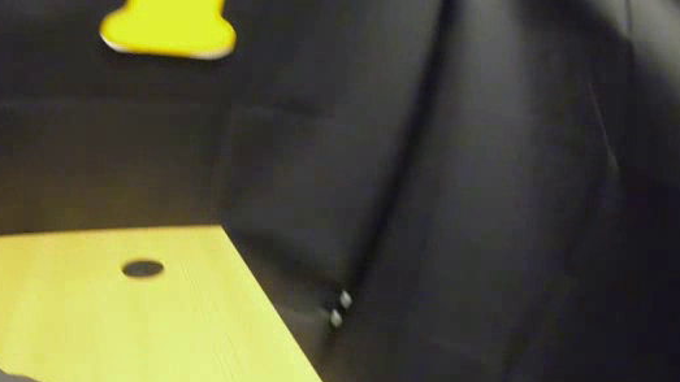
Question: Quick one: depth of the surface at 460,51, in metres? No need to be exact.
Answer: It's 0.53 metres away.

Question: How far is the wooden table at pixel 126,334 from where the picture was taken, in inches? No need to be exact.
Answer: It's 12 inches away.

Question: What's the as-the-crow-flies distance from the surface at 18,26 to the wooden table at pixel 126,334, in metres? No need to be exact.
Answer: 0.42 metres

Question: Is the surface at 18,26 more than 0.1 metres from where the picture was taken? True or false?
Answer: True.

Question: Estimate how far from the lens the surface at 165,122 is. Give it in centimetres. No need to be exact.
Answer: The camera is 51 centimetres from the surface at 165,122.

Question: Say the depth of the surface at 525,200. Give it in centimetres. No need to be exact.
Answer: Maybe 49 centimetres.

